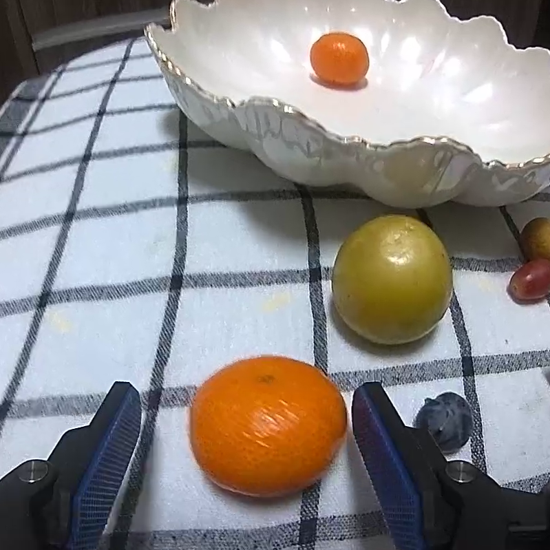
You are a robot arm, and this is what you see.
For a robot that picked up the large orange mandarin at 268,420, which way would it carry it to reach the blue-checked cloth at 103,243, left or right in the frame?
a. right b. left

b

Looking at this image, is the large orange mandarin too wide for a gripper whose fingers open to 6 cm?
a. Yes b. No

b

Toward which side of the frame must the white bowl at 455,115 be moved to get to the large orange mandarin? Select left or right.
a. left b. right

a

